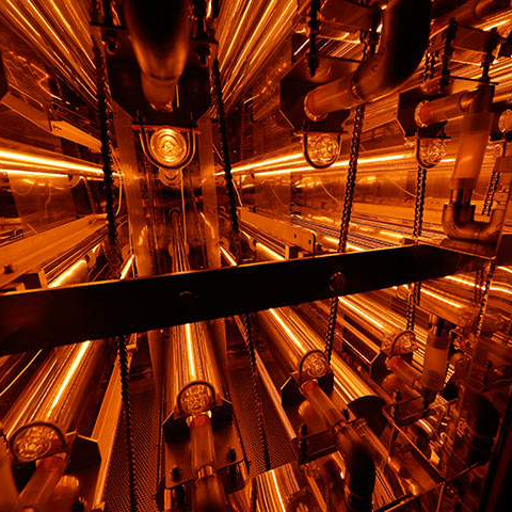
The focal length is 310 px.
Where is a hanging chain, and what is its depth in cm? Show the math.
Pixel: (113, 249)
Endpoints: (96, 5), (134, 509)
Apparent size = sqrt((134 - 96)**2 + (509 - 5)**2) = 505 px
True size ~ 70.0 cm
Distance from the camera = focal length * true size / apparent size = 310 * 70.0 / 505 = 43.0 cm
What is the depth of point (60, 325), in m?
0.356
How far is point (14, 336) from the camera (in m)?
0.345
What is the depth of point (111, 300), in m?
0.365
